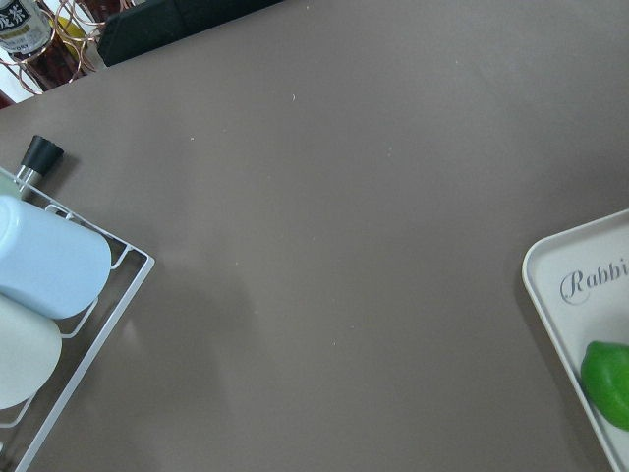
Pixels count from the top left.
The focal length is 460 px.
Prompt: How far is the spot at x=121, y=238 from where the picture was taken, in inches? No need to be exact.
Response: Its depth is about 18 in.

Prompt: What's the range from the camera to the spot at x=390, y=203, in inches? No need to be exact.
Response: Approximately 18 in.

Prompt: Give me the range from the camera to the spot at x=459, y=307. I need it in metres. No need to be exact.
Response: Approximately 0.41 m.

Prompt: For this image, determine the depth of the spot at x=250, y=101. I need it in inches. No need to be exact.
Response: Roughly 20 in from the viewpoint.

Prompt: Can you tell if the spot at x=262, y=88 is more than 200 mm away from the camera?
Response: yes

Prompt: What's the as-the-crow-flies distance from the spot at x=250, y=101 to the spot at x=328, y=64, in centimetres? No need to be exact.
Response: Looks like 10 cm.

